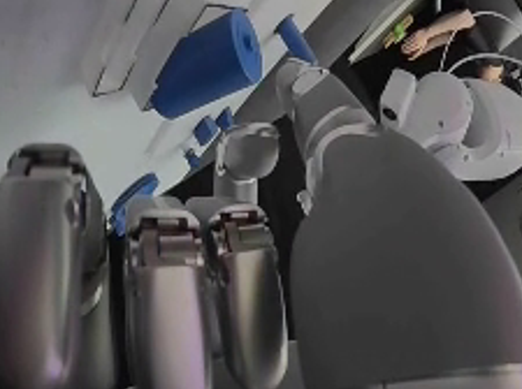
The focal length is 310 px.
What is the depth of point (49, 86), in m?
0.11
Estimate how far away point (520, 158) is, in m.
0.37
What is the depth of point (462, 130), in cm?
33.6
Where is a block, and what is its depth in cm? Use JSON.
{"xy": [212, 59], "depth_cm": 14.4}
